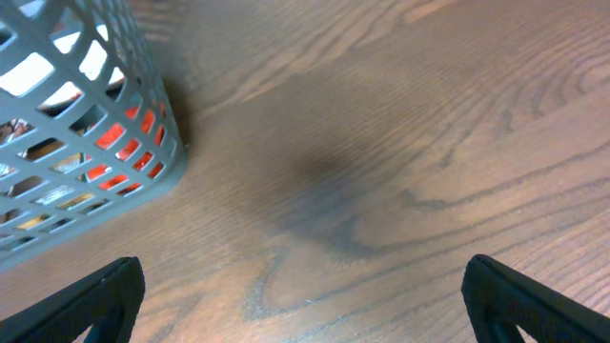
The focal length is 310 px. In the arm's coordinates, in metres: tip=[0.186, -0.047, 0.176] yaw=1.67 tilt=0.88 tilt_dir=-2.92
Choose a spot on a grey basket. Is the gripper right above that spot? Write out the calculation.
Grey basket: at (93, 157)
Where the gripper would land: (335, 305)
Offset right in the image ~ -0.163 m
Offset up in the image ~ 0.094 m
Image right, in the arm's axes = (cos(yaw), sin(yaw)) = (cos(1.67), sin(1.67)) = (-0.099, 0.995)
Image up, in the arm's axes = (-sin(yaw), cos(yaw)) = (-0.995, -0.099)
Move = offset right * image right + offset up * image up = -0.163 * (-0.099, 0.995) + 0.094 * (-0.995, -0.099) = (-0.077, -0.171) m
Target = tip + move = (0.186, -0.047) + (-0.077, -0.171) = (0.109, -0.218) m
Distance to move = sqrt((-0.077)**2 + (-0.171)**2) = 0.188 m
Lined up (within 0.02 m)? 0.188 >= 0.02, so no
